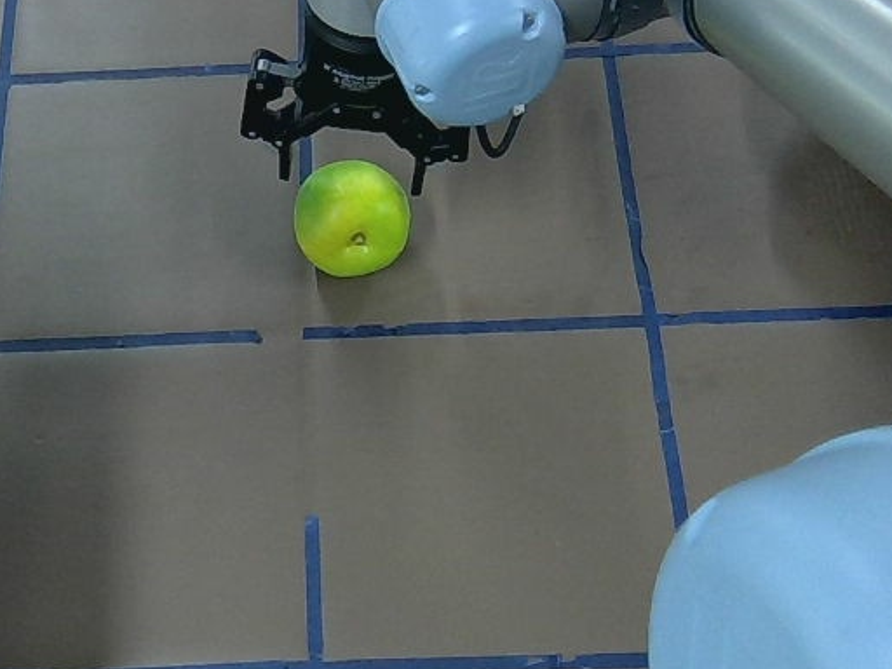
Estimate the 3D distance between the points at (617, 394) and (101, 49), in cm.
49.5
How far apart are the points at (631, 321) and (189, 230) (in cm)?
33.3
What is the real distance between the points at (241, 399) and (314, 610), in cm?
16.0
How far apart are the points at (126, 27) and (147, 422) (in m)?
0.349
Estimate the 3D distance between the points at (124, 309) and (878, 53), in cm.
57.7
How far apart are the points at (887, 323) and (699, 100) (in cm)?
22.2
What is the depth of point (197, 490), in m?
0.838
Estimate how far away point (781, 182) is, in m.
0.911
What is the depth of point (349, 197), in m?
0.837
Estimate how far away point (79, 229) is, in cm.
93.2
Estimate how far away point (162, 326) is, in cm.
89.4
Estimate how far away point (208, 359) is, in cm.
88.0
